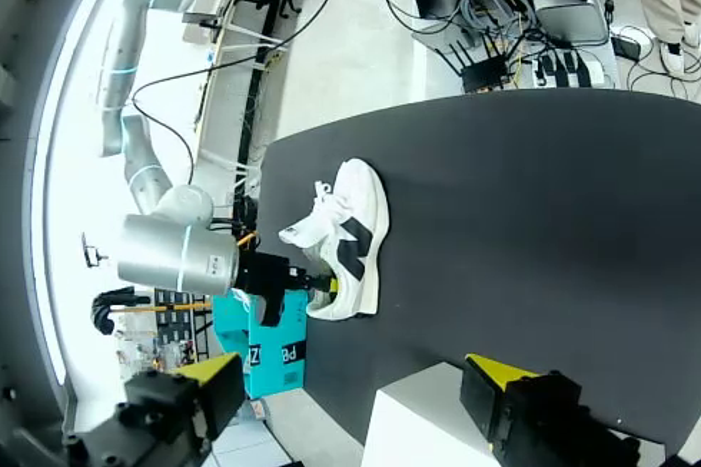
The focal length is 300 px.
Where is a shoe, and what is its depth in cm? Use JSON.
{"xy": [348, 239], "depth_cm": 49.7}
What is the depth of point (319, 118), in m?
2.146
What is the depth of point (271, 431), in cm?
305.7
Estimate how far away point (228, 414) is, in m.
0.092
